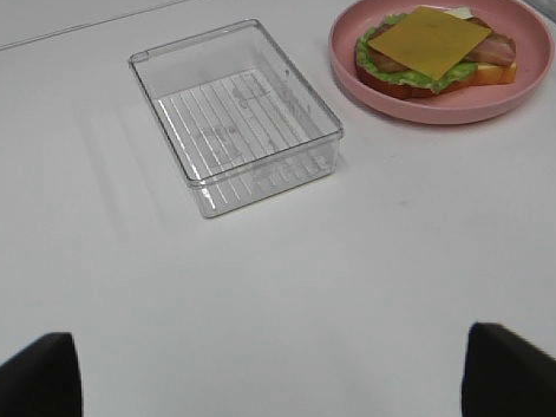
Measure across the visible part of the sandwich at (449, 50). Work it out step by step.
Real span ≈ 14.9 cm
Edges: (355, 56), (515, 47)
Apparent span = √((515 − 355)² + (56 − 47)²) = 160 px
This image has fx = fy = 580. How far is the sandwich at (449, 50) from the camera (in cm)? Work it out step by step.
Depth = focal length × real span / apparent span = 580 × 14.9 / 160 = 54.0 cm
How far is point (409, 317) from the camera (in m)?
0.406
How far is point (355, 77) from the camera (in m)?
0.573
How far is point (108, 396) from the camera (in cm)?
38.2
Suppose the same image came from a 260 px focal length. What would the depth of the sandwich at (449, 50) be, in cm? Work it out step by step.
Depth = focal length × real span / apparent span = 260 × 14.9 / 160 = 24.2 cm
